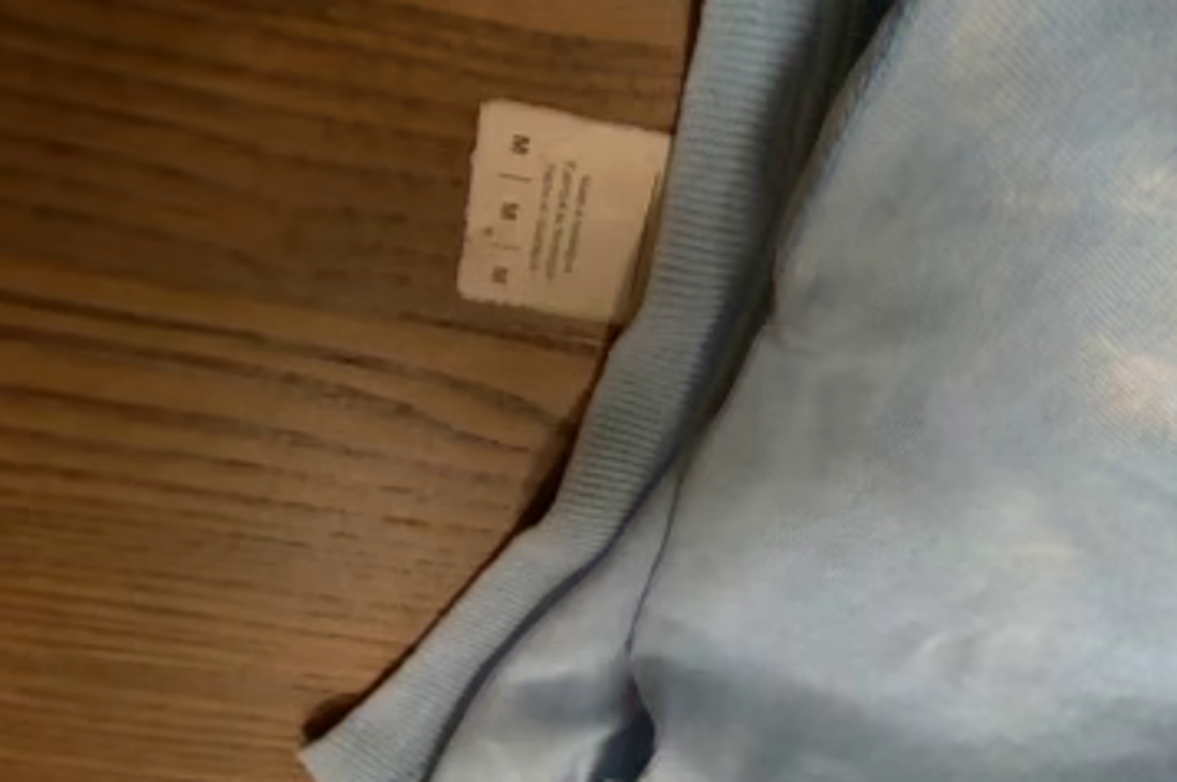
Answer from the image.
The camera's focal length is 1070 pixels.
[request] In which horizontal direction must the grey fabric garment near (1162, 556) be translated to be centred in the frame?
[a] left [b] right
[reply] [a] left
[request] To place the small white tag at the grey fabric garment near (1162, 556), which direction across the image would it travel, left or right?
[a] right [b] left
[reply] [a] right
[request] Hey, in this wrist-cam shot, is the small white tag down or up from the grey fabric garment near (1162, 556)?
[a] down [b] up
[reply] [b] up
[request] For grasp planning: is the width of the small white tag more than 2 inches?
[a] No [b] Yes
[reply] [a] No
